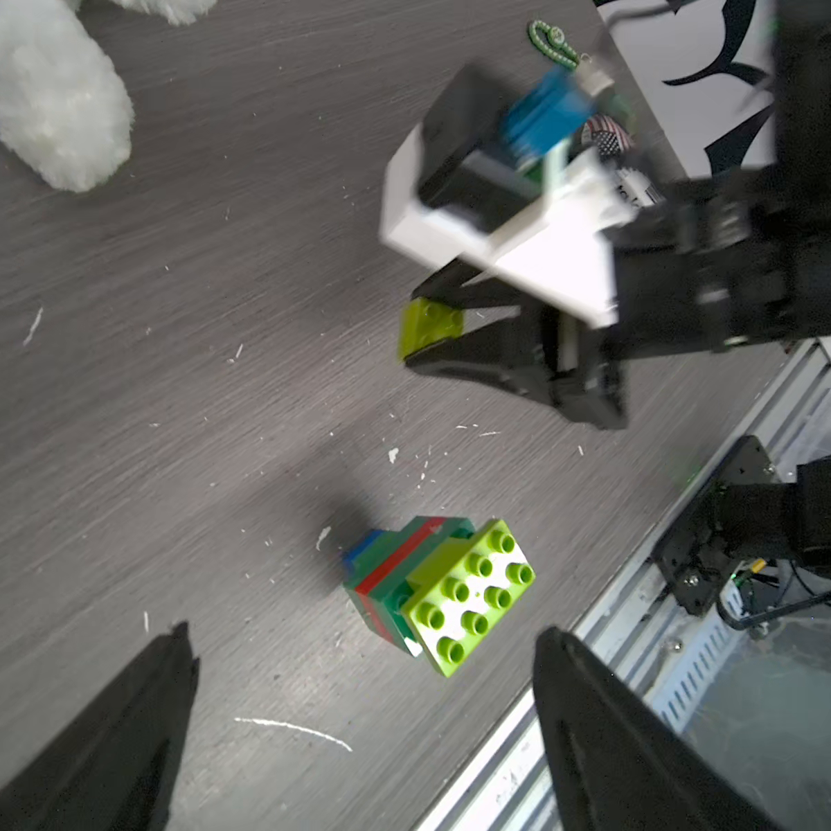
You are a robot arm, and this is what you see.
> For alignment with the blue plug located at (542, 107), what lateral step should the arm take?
Right by 4.8 centimeters
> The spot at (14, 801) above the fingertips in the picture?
No
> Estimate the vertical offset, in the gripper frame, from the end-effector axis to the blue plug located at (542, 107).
Up by 9.7 centimeters
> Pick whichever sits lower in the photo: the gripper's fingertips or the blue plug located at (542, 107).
The gripper's fingertips
